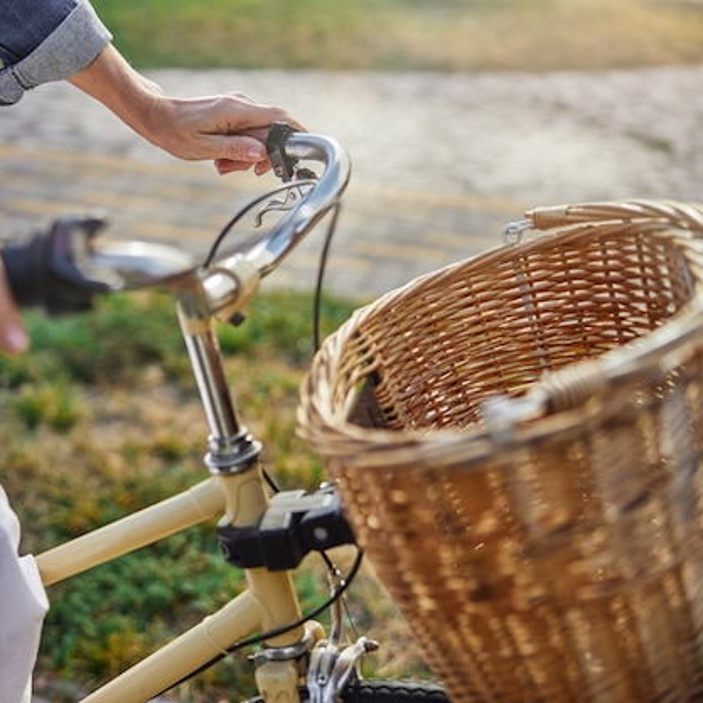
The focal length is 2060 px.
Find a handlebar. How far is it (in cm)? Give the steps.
Location: (169, 267)
Endpoints: (14, 294), (344, 186)
Size in pixels = √((344 − 14)² + (294 − 186)²) = 347 px
Physical size ≈ 26.0 cm
Depth = focal length × physical size ÷ size in pixels = 2060 × 26.0 ÷ 347 = 154.4 cm
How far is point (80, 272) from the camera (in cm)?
147.8
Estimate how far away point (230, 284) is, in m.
1.69
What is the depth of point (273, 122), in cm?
198.6
